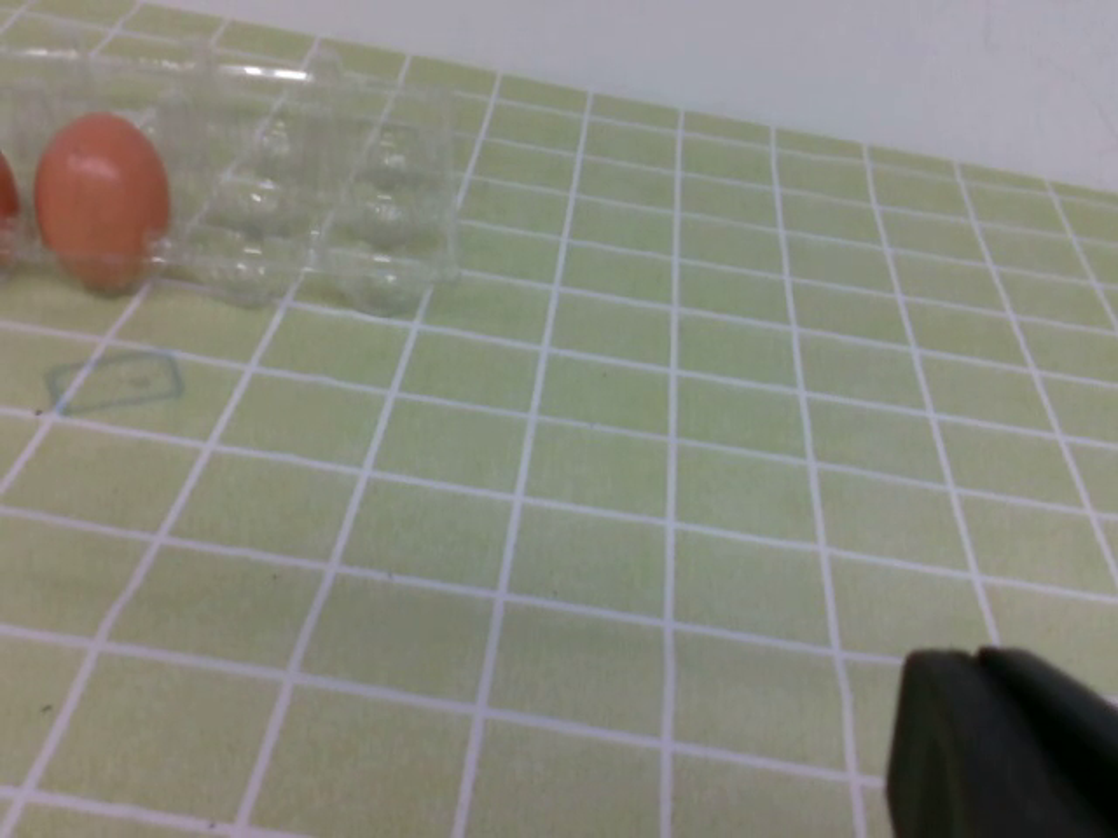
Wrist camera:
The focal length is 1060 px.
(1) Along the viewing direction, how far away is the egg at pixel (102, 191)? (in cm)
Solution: 36.1 centimeters
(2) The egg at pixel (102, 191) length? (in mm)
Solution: 61 millimeters
